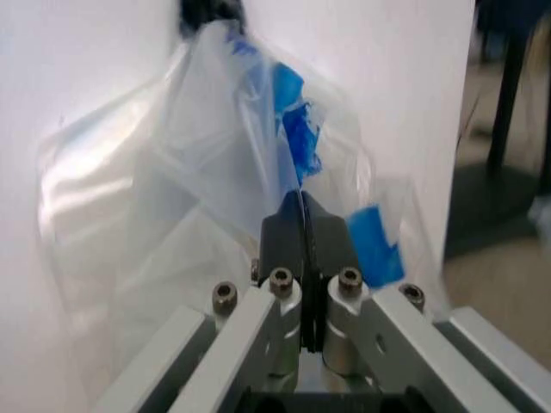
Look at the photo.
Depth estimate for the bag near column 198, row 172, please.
Roughly 229 millimeters from the viewpoint.

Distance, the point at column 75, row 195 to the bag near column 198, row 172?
Roughly 87 millimeters.

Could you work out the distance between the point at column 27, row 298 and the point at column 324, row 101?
Roughly 307 millimeters.

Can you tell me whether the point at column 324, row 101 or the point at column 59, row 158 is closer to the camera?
The point at column 59, row 158, it seems.

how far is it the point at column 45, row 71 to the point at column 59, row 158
45 millimeters

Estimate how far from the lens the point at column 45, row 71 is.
I'd say 194 millimeters.

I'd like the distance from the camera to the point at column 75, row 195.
Roughly 198 millimeters from the viewpoint.

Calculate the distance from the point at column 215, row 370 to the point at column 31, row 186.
approx 219 millimeters

